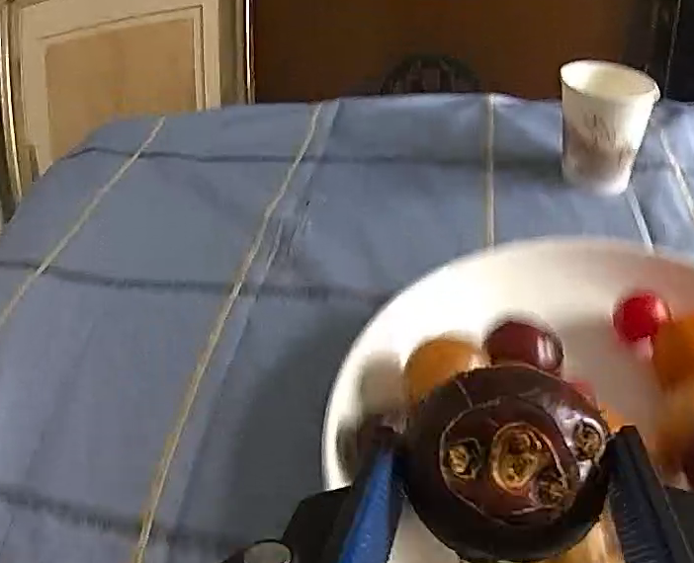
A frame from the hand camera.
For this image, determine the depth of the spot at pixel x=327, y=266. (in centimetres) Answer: 38.8 centimetres
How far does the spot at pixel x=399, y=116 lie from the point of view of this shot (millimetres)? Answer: 532 millimetres
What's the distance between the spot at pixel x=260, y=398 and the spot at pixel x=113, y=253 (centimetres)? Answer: 18.3 centimetres
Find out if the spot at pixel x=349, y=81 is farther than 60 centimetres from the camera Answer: yes
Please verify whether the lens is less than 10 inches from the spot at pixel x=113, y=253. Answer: no
